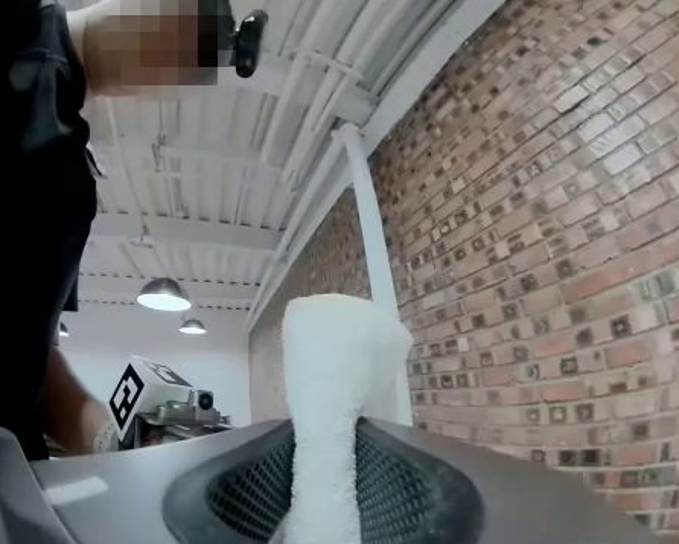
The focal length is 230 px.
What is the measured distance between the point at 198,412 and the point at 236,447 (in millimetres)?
166

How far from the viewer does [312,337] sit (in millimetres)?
102

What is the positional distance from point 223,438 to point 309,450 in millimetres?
39

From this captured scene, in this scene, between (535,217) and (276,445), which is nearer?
(276,445)

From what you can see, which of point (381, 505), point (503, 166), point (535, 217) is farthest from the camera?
point (503, 166)

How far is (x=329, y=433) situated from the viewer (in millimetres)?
85

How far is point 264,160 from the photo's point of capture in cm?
164.1

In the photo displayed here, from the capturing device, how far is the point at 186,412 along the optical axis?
16.6 centimetres

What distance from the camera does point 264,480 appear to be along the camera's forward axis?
61 mm

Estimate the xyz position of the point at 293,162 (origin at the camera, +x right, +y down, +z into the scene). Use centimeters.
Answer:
(-32.7, -79.5, 159.5)

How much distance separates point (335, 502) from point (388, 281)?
836mm

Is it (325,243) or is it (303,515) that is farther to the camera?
(325,243)

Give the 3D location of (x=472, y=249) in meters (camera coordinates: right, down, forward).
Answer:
(0.447, -0.087, 0.721)

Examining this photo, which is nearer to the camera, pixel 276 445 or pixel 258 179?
pixel 276 445

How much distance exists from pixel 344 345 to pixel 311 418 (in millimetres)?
37

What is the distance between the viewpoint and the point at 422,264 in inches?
35.70

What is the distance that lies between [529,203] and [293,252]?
2077mm

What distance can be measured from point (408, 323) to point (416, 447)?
91.2cm

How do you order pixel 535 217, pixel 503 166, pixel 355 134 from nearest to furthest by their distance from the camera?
pixel 535 217 → pixel 503 166 → pixel 355 134

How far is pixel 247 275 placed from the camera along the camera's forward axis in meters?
3.525

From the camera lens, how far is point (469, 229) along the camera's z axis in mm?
740

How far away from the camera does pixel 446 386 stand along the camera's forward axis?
0.701 meters

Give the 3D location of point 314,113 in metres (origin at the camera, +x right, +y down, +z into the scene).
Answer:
(-0.140, -0.932, 1.241)
